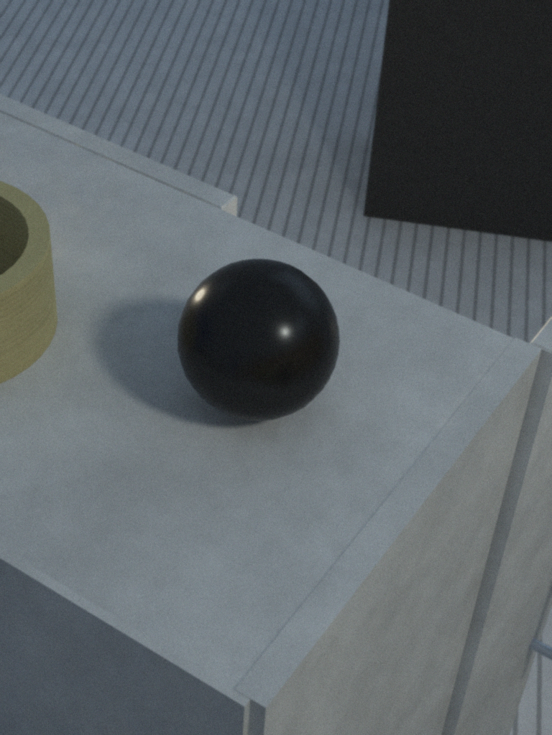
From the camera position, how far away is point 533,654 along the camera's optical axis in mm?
980

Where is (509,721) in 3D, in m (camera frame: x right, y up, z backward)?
(0.187, -0.283, -1.032)

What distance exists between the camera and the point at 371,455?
0.534 metres

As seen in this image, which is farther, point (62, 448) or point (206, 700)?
point (62, 448)

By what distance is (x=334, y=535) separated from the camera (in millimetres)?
502

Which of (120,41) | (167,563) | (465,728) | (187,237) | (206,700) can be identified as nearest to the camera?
(206,700)

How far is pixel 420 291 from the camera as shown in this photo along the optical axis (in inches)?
104.52

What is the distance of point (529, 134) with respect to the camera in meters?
2.626

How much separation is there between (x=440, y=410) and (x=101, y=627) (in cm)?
17.5

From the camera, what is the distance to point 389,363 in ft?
1.887

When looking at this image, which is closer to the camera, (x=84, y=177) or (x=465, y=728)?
(x=84, y=177)

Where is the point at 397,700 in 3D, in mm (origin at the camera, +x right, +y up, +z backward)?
(60, -165, -642)

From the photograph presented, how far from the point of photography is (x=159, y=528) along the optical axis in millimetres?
500

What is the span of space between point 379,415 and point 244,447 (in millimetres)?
61

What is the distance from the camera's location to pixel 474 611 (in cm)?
72.5

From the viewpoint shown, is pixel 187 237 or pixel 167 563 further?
pixel 187 237

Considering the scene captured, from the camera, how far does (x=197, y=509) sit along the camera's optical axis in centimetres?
50.8

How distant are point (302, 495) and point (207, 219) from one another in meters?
0.185

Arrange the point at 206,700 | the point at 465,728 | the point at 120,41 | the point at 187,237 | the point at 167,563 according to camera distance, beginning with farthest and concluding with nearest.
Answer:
the point at 120,41
the point at 465,728
the point at 187,237
the point at 167,563
the point at 206,700

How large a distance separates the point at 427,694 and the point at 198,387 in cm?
27.8

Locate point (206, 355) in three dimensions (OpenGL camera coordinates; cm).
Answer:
(-2.7, 0.5, -50.6)

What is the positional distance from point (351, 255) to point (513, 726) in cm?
113.1

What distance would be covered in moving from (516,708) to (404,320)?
0.540 metres
